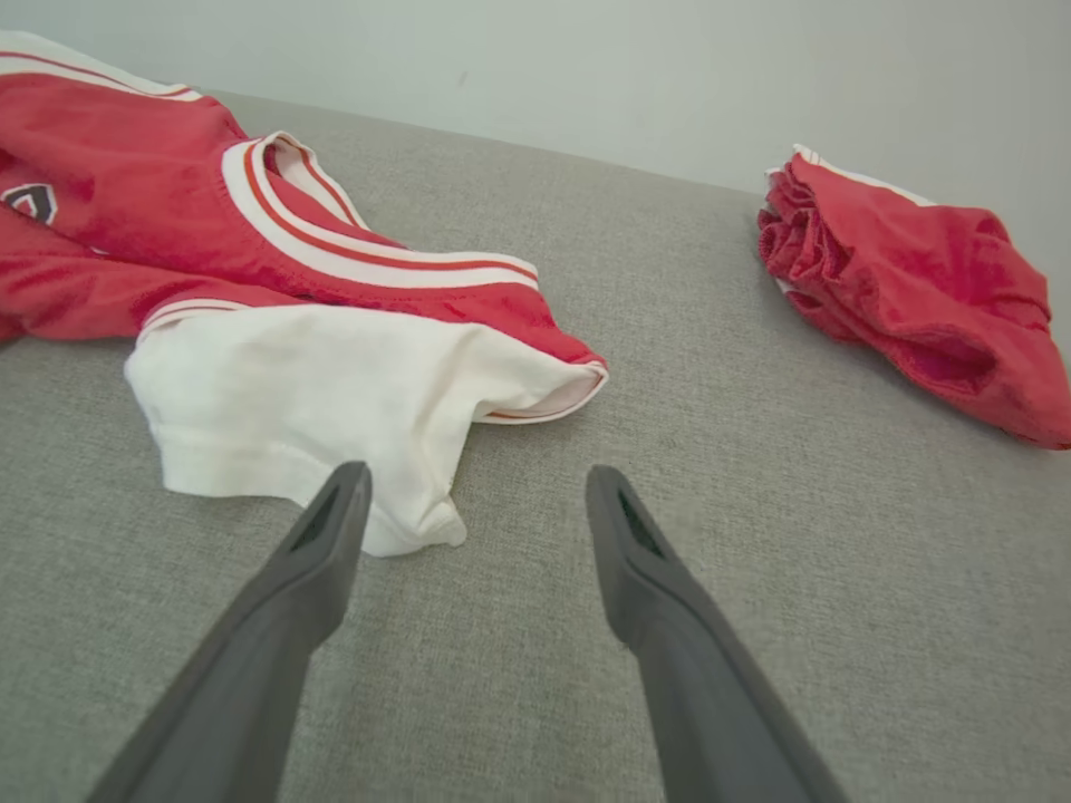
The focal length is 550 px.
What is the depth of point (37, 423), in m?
0.190
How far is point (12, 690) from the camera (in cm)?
14.1
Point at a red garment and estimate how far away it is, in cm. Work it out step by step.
Position in the image: (910, 277)
Edge pixels: (769, 194), (1062, 360)
Apparent size = √((1062 − 769)² + (360 − 194)²) = 337 px
Real size ≈ 15.9 cm
Distance = focal length × real size ÷ apparent size = 550 × 15.9 ÷ 337 = 25.9 cm
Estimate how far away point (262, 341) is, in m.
0.156
